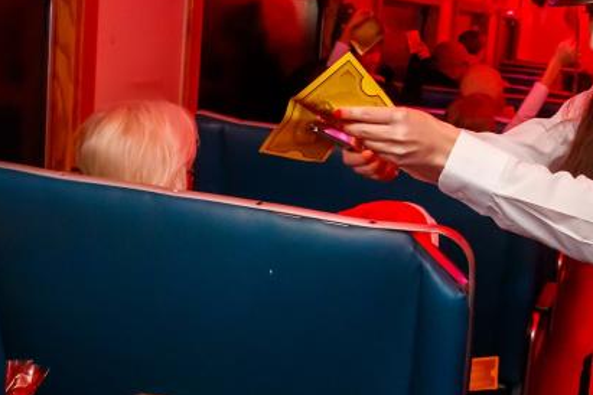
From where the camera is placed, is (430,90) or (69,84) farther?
(430,90)

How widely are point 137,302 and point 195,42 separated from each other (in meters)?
2.24

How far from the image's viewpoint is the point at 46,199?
86.7 inches

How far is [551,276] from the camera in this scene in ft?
16.8

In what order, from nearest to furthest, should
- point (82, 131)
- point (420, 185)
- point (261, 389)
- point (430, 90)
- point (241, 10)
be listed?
point (261, 389) → point (82, 131) → point (420, 185) → point (241, 10) → point (430, 90)

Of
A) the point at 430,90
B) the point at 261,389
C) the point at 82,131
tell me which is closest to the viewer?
the point at 261,389

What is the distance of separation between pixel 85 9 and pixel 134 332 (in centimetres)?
153

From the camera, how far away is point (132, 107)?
2.66 metres

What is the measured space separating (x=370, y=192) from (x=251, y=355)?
50.6 inches

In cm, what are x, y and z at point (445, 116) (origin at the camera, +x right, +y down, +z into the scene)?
(76, -41, 491)

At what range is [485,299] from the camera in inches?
132

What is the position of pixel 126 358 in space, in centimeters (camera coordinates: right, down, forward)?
(-39, 37, 226)

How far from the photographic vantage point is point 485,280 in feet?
11.0

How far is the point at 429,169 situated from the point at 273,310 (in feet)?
1.72

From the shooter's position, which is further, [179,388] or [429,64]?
[429,64]

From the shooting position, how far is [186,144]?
2665mm

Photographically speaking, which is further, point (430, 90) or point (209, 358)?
point (430, 90)

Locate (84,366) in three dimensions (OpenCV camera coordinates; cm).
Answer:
(-50, 40, 232)

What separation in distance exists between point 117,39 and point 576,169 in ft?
6.98

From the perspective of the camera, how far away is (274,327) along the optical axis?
6.90 ft

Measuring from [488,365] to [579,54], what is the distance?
303 cm

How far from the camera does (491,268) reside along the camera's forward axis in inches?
131

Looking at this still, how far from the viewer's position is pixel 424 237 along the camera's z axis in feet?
6.46
